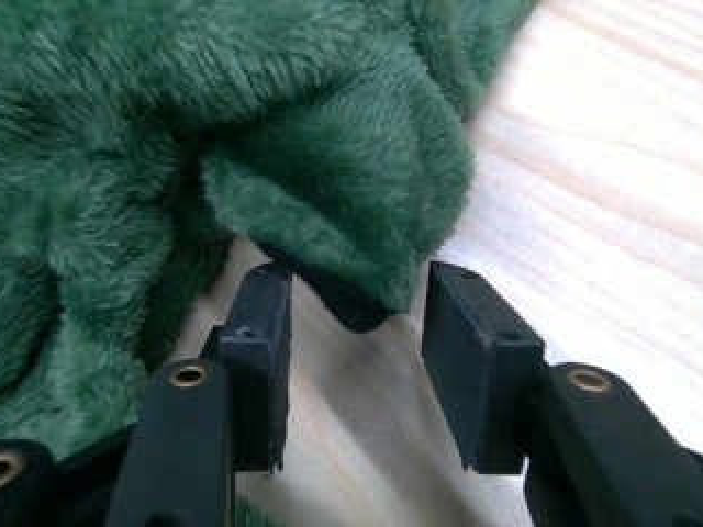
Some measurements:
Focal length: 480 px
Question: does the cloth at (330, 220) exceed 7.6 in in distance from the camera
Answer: no

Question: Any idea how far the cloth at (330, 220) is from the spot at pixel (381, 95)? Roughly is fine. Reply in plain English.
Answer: Roughly 1 in in a straight line.

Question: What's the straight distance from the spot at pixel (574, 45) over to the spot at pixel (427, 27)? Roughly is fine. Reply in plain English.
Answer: It comes to 4 in.

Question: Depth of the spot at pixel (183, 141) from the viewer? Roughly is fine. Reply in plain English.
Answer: Depth: 3 in.

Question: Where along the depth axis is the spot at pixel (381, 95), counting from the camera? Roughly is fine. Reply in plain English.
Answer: Estimated at 3 in.

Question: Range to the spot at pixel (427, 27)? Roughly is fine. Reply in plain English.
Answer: I'd estimate 4 in.

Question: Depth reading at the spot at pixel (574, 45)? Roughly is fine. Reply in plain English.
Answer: About 6 in.

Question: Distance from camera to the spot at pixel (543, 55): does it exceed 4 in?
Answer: yes

